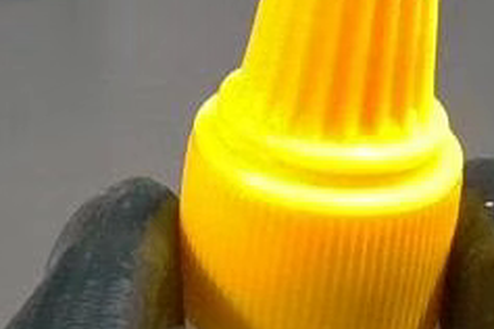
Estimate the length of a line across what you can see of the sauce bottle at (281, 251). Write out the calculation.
True size ≈ 2.6 cm
Edge pixels: (183, 244), (445, 263)
Size in pixels = √((445 - 183)² + (263 - 244)²) = 263 px
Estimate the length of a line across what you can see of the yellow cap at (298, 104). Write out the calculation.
True size ≈ 2.1 cm
Edge pixels: (218, 93), (447, 126)
Size in pixels = √((447 - 218)² + (126 - 93)²) = 231 px
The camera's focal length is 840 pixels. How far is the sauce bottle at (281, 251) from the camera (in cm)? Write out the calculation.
Depth = focal length · true size / size in pixels = 840 · 2.6 / 263 = 8.3 cm
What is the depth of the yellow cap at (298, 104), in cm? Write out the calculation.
Depth = focal length · true size / size in pixels = 840 · 2.1 / 231 = 7.6 cm
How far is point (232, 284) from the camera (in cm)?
8.0
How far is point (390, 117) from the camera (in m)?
0.07
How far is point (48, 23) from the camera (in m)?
0.24
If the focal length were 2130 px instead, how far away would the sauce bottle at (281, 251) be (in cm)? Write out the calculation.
Depth = focal length · true size / size in pixels = 2130 · 2.6 / 263 = 21.1 cm
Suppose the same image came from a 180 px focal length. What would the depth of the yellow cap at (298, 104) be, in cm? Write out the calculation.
Depth = focal length · true size / size in pixels = 180 · 2.1 / 231 = 1.6 cm
